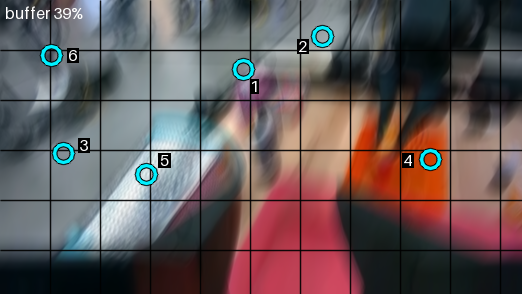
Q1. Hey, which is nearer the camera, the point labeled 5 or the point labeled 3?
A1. point labeled 5

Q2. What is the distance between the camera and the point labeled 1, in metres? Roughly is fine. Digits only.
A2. 2.9

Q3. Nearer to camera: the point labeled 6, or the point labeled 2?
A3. point labeled 2

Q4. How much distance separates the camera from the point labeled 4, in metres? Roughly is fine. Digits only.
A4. 0.4

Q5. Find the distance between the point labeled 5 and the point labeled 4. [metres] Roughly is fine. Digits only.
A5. 0.4

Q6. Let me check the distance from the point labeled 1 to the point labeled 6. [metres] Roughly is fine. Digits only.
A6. 3.1

